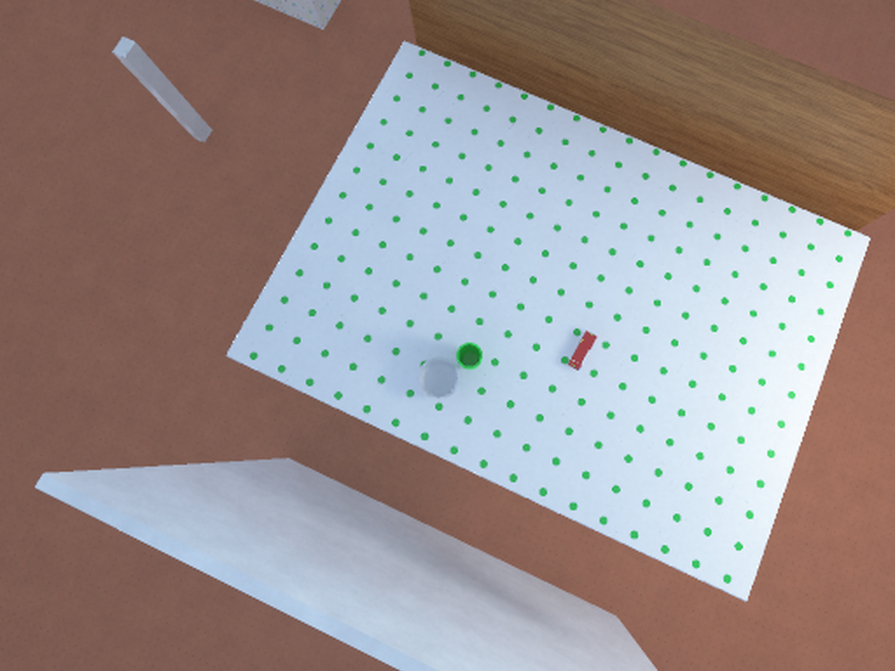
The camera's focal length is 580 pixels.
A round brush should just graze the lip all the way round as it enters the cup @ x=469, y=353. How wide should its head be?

Roughly 4 cm

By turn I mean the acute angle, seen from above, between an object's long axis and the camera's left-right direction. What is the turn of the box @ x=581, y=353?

Roughly 59°

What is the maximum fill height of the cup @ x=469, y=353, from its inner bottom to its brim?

Roughly 5 cm

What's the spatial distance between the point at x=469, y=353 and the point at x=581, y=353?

Roughly 21 cm

